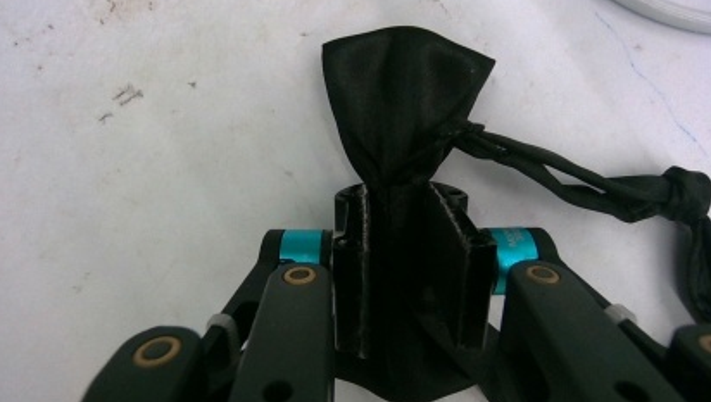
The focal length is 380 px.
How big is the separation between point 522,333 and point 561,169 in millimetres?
61

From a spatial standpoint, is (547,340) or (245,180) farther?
(245,180)

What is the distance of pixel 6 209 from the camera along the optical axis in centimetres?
11.6

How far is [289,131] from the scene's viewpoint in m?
0.116

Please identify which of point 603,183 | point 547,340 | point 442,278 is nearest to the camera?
point 547,340

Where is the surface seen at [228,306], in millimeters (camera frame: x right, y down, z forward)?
(-24, 20, 71)

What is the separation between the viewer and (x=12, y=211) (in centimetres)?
11.6

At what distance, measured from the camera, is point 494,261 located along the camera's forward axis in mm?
70

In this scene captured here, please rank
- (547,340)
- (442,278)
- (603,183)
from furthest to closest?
1. (603,183)
2. (442,278)
3. (547,340)

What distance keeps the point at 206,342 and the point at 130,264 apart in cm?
6.8

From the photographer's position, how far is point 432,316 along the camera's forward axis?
0.086 meters

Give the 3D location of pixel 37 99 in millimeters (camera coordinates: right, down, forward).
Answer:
(-101, -32, 119)

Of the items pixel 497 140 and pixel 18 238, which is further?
pixel 18 238

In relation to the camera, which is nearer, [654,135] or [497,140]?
[497,140]

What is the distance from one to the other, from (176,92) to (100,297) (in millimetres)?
67

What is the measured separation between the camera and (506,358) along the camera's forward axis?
2.73 inches

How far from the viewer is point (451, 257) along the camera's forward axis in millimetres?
76

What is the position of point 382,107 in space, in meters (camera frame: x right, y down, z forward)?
(0.007, -0.023, 0.091)

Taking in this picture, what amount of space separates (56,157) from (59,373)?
6.5cm

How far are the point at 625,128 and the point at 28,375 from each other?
193 mm

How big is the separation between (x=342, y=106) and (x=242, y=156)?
0.040 meters

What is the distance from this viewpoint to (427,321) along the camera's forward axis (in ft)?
0.281

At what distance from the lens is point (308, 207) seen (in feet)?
0.371
